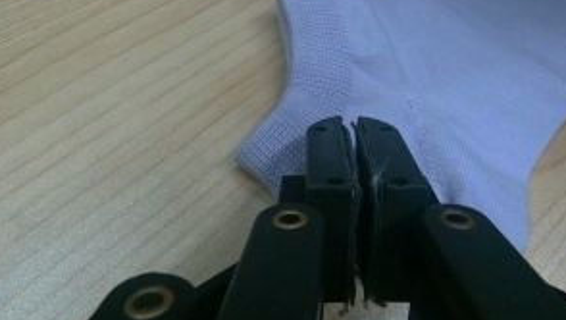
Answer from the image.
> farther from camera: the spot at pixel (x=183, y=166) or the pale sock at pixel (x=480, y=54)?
pale sock at pixel (x=480, y=54)
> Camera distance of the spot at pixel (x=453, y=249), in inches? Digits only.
2.4
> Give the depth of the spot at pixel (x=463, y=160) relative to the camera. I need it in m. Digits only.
0.101
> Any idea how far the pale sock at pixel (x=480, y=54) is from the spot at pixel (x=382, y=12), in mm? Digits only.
36
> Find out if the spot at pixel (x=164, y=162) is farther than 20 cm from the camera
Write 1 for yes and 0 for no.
0
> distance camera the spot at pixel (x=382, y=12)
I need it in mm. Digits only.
140
